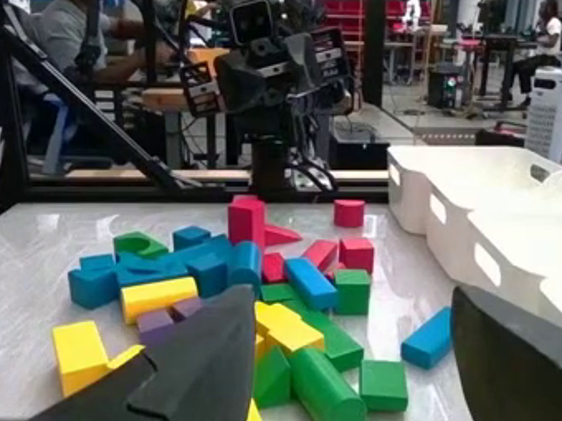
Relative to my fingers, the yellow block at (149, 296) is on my left.
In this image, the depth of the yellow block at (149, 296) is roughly 44.0 cm.
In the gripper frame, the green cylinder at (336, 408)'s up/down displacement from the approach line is 16.2 cm down.
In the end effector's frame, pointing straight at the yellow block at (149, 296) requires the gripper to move down.
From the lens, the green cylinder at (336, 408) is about 31.8 cm away.
